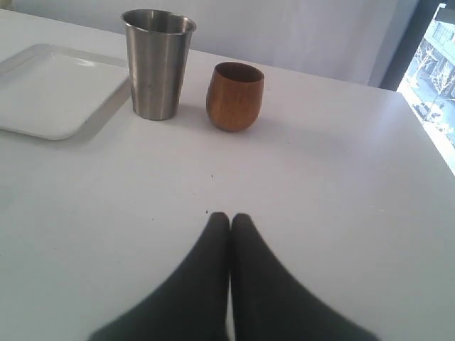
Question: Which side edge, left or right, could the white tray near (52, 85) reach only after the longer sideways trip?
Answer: right

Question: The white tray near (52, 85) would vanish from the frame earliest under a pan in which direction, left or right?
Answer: right

